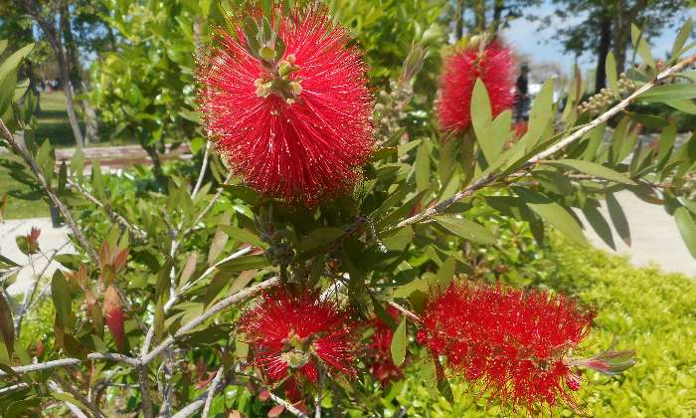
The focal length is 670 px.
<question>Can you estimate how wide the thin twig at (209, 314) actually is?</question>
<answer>About 5 millimetres.</answer>
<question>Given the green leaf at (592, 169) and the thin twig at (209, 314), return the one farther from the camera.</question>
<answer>The thin twig is the more distant one.</answer>
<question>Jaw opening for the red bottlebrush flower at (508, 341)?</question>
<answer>It measures about 66 millimetres.</answer>
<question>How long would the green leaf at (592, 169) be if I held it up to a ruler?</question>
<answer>51 millimetres.</answer>
